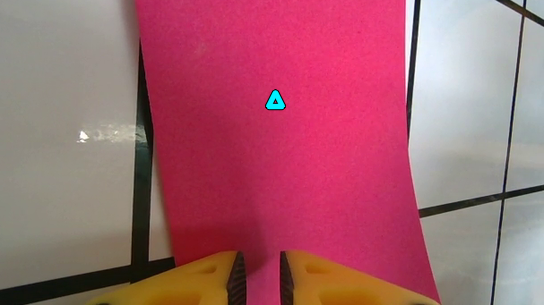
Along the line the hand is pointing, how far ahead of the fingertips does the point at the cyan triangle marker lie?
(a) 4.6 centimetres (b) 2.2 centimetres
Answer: (b)
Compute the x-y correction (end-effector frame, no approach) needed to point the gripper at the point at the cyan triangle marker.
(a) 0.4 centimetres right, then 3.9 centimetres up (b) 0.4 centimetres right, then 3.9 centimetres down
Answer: (a)
